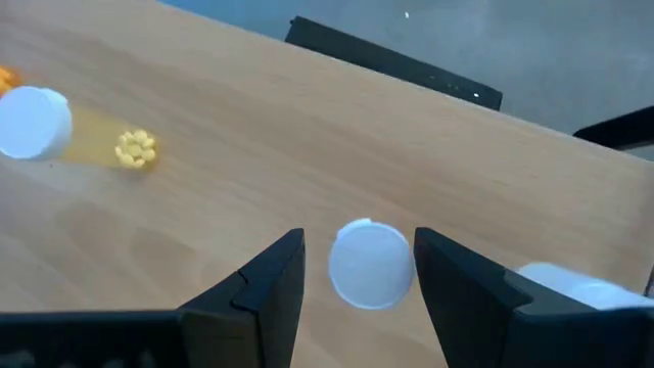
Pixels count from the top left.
Seen from the camera, the point at (327, 196) lies at a depth of 16.4 cm.
Checking the point at (158, 303) against the point at (506, 16), the one with less depth is the point at (158, 303).
Looking through the camera, the point at (132, 215) is about 17.5 cm away.
In camera coordinates, the point at (382, 253) has a depth of 9.7 cm.
Of the point at (413, 110) and the point at (481, 34), the one sitting further away is the point at (481, 34).
Going straight from the point at (158, 303) to the point at (506, 16) covers 132.6 cm.
